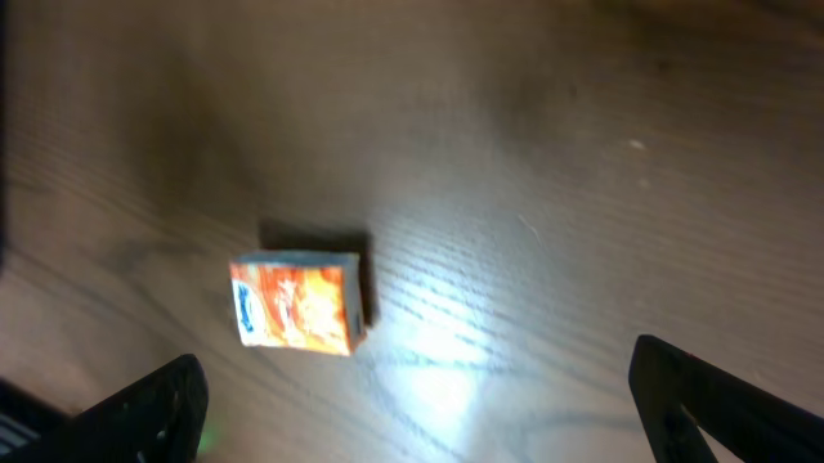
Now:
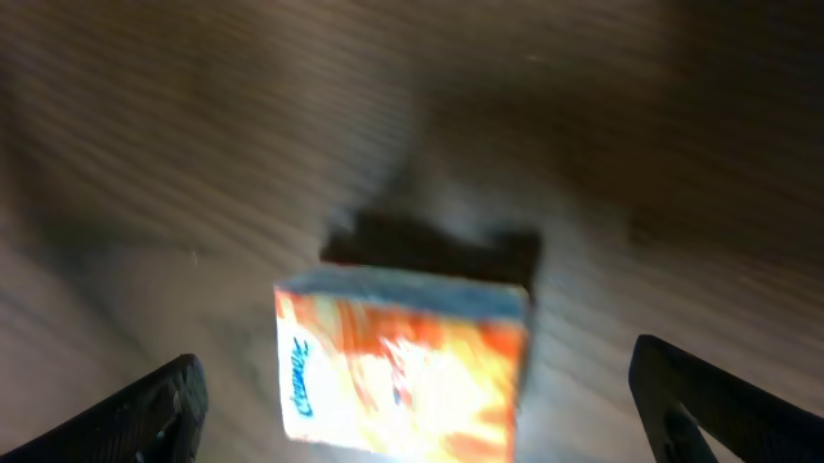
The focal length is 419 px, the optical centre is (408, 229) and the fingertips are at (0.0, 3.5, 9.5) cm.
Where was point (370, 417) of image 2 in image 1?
[278, 326]
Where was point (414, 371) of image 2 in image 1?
[294, 297]
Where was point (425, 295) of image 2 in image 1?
[303, 259]
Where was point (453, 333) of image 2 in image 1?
[309, 275]
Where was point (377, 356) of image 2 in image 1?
[277, 291]
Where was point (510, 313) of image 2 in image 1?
[339, 264]
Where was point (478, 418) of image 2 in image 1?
[328, 320]
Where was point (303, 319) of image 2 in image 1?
[242, 277]
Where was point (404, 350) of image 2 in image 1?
[288, 286]
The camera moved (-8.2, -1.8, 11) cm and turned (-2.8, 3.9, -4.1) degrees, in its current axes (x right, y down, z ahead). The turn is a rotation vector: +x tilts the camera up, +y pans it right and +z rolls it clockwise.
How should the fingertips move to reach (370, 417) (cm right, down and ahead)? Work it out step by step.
In image 1: (278, 326)
Lens distortion: small
Corrected for the turn = (278, 326) rotated by (2.8, -3.9, 4.1) degrees = (241, 296)
Parallax in x = 241 − 370 = -129 px
Pixels from centre = 241 − 408 = -167 px
Depth = (focal length × move right − pixels from centre × move ahead) / parallax = (419 × (-8.2) − (-167) × 11) / (-129) = (-3435.8 − (-1837)) / (-129) = -1598.8 / (-129) = 12.4 cm
Right of the camera = (x − centre x) × depth / focal length = (370 − 408) × 12.4 / 419 = -1.1 cm
Down from the camera = (y − centre y) × depth / focal length = (417 − 229) × 12.4 / 419 = 5.6 cm
Offset = (right, down, depth) − fingertips = (-1.1, 5.6, 12.4) − (0.0, 3.5, 9.5) = (-1.1, 2.1, 2.9) cm
Between the fingers? no
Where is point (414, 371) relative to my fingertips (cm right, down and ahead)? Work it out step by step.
In image 1: (294, 297)
Lens distortion: small
Corrected for the turn = (294, 297) rotated by (2.8, -3.9, 4.1) degrees = (260, 268)
Parallax in x = 260 − 414 = -154 px
Pixels from centre = 260 − 408 = -148 px
Depth = (focal length × move right − pixels from centre × move ahead) / parallax = (419 × (-8.2) − (-148) × 11) / (-154) = (-3435.8 − (-1628)) / (-154) = -1807.8 / (-154) = 11.7 cm
Right of the camera = (x − centre x) × depth / focal length = (414 − 408) × 11.7 / 419 = 0.2 cm
Down from the camera = (y − centre y) × depth / focal length = (371 − 229) × 11.7 / 419 = 4.0 cm
Offset = (right, down, depth) − fingertips = (0.2, 4.0, 11.7) − (0.0, 3.5, 9.5) = (0.2, 0.5, 2.2) cm
Between the fingers? no
